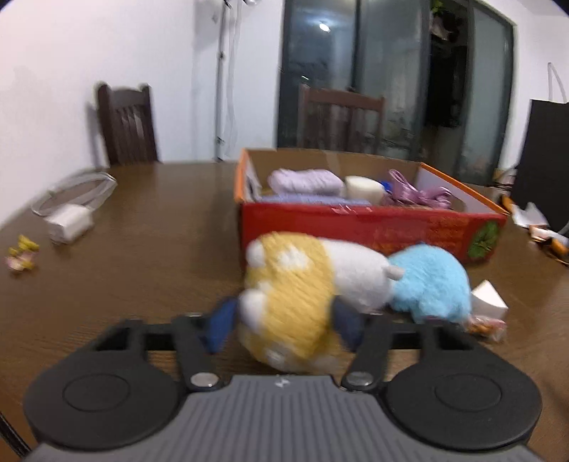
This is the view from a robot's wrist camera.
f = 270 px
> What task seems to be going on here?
Probably picking up soft toys, perhaps to put in the box
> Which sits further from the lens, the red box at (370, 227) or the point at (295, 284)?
the red box
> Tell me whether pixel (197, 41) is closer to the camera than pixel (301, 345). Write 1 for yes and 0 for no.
0
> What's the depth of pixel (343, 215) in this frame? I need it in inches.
8.5 inches
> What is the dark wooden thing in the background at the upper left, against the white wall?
A wooden chair
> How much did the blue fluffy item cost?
The photo doesn't show what the blue fluffy item cost.
